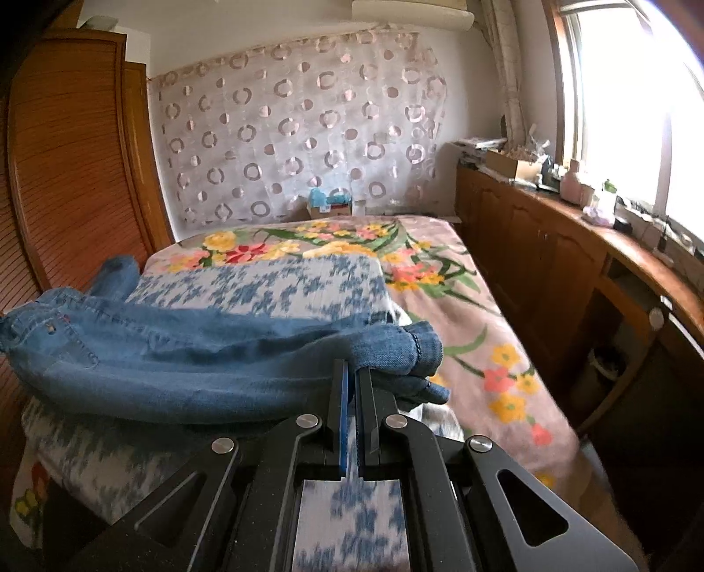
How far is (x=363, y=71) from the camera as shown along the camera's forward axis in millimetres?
1399

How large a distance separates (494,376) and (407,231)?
2.744ft

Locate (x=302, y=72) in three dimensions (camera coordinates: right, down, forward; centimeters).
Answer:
(-32.4, -163.3, 139.5)

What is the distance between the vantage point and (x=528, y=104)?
3.804 ft

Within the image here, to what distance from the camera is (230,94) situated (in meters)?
1.434

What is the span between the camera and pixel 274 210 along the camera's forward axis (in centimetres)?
198.0

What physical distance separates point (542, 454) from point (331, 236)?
3.514 ft

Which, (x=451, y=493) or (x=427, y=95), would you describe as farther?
(x=427, y=95)

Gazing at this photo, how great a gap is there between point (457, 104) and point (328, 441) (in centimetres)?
223.3

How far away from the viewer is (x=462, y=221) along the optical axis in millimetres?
1835

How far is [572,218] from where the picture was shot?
2.617ft

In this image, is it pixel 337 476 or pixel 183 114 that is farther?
pixel 183 114

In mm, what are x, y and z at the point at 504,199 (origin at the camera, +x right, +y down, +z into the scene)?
(868, -596, 1283)

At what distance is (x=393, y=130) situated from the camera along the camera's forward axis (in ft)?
5.408

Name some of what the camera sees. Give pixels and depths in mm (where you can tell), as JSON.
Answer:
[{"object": "leg cuffs", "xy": [408, 350]}, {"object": "blue-and-white patterned quilt", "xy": [272, 281]}, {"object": "floral blanket", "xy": [466, 308], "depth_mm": 716}, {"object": "pants", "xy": [176, 352]}]

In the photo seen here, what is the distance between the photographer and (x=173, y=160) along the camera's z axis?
1.667 m

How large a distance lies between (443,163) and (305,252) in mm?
1432
